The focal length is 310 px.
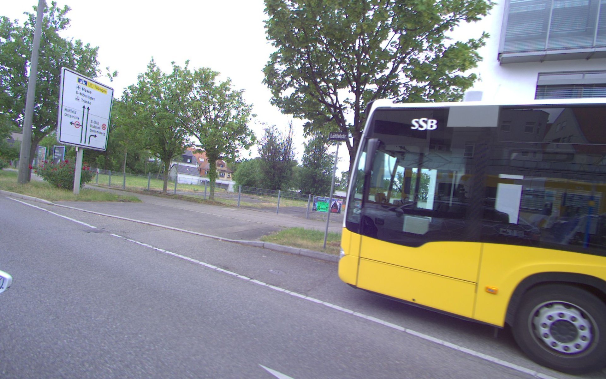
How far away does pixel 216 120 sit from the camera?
18.6 m

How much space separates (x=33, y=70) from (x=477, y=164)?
20602 millimetres

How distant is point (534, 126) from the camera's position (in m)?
3.46

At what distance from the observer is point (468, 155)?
378 cm

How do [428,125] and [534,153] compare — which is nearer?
[534,153]

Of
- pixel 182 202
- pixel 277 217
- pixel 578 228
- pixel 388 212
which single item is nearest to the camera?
pixel 578 228

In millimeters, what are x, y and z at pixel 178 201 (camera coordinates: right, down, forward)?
(-6884, 209, 17020)

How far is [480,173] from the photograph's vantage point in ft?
12.2

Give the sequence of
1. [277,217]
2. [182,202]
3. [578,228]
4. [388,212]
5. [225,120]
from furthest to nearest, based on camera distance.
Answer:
1. [225,120]
2. [182,202]
3. [277,217]
4. [388,212]
5. [578,228]

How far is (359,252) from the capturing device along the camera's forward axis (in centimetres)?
440

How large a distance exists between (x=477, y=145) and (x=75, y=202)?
14.0 m

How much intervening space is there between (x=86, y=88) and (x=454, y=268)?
16301 millimetres

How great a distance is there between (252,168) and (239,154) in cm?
3202

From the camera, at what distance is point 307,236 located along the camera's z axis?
9552mm

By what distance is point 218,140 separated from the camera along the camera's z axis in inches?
669

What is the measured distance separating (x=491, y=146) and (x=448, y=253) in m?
1.33

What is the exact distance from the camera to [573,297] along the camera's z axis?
10.9 feet

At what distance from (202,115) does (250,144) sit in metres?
3.52

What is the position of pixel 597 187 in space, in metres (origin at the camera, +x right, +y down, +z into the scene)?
(3.49, -0.12, 3.70)

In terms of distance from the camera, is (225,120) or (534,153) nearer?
(534,153)

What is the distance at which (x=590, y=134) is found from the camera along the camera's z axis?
3197 millimetres

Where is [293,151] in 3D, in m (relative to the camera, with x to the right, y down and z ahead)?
(-1.62, -6.49, 44.93)
